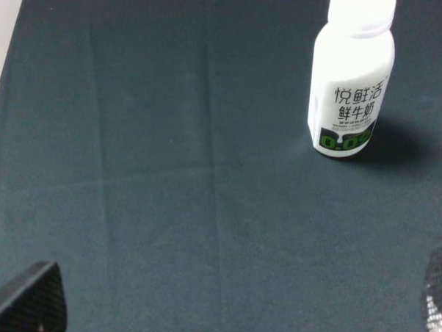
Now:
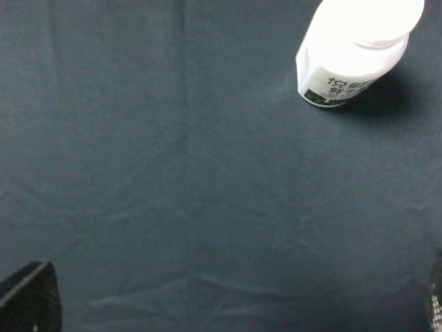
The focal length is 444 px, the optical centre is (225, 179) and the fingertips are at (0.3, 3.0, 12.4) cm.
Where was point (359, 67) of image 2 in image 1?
[358, 69]
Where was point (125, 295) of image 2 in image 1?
out of view
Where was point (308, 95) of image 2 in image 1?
[322, 141]
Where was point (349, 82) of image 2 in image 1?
[352, 89]
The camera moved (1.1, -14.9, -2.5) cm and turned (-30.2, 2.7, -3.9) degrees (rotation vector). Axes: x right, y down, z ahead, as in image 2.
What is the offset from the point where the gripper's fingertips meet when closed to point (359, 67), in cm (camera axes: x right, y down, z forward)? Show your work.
In image 1: (358, 69)
Lens distortion: small
Without the rotation = (358, 69) rotated by (30.2, -2.7, 3.9) degrees = (395, -232)
Shift in y = -232 - 67 = -299 px
Pixels from centre = -232 - 179 = -411 px
Depth = (focal length * move down - pixels from centre * move ahead) / shift = (444 * (-14.9) - (-411) * (-2.5)) / (-299) = (-6615.6 - 1027.5) / (-299) = -7643.1 / (-299) = 25.6 cm
Right of the camera ~ 7.7 cm
Down from the camera ~ -6.3 cm
Offset = (right, down, depth) - fingertips = (7.7, -6.3, 25.6) - (0.3, 3.0, 12.4) = (7.4, -9.3, 13.2) cm
Between the fingers? no
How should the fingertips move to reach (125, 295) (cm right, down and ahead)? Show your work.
In image 1: out of view, so can't triangulate
Estimated depth ~ 36.0 cm
Right of the camera = (x - centre x) * depth / focal length = (125 - 225) * 36.0 / 444 = -8.1 cm
Down from the camera = (y - centre y) * depth / focal length = (295 - 179) * 36.0 / 444 = 9.4 cm
Offset = (right, down, depth) - fingertips = (-8.1, 9.4, 36.0) - (0.3, 3.0, 12.4) = (-8.4, 6.4, 23.6) cm
Between the fingers? no
